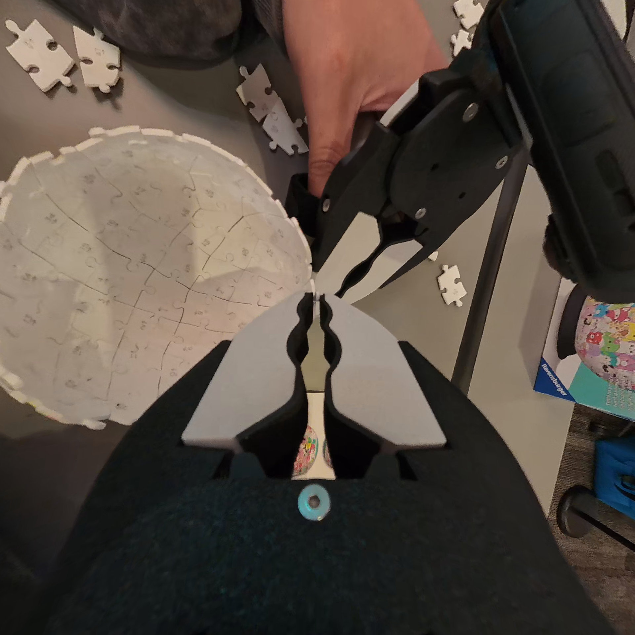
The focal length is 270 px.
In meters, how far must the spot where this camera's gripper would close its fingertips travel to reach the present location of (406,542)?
0.111

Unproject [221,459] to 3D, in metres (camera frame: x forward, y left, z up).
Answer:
(0.059, 0.021, -0.032)

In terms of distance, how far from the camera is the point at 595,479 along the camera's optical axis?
1.289 meters

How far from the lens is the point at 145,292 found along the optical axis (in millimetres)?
171

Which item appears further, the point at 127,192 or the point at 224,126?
the point at 224,126

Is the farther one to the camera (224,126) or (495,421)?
(495,421)

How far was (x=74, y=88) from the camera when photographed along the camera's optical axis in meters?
0.170

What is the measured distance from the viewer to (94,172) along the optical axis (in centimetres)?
11.8

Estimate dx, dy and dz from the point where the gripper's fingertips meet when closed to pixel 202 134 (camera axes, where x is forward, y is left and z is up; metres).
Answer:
(0.050, 0.082, 0.122)

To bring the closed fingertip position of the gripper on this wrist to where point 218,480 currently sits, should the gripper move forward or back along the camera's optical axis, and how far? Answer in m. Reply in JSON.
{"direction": "back", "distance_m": 0.086}

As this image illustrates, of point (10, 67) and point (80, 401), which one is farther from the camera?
point (10, 67)

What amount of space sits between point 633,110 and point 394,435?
4.03 inches

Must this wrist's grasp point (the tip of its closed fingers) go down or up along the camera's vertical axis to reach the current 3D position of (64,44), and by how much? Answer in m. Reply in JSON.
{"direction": "up", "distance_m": 0.162}

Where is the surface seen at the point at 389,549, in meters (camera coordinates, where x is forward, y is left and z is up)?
(0.044, -0.012, -0.038)

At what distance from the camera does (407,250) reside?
163mm

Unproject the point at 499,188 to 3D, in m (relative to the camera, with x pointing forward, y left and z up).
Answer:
(0.270, -0.185, 0.131)

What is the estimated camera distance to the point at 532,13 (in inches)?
3.35

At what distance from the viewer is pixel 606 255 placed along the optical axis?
7.0 cm

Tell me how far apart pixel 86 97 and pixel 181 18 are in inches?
3.16

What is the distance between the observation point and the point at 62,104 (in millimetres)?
169

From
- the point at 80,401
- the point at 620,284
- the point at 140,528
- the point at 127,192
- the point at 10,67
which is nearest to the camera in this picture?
the point at 140,528

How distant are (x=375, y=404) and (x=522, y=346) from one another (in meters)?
0.296

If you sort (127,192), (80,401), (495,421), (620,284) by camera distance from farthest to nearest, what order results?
1. (495,421)
2. (127,192)
3. (80,401)
4. (620,284)

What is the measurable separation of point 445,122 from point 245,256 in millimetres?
125

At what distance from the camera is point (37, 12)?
0.537ft

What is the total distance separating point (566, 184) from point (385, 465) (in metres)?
0.093
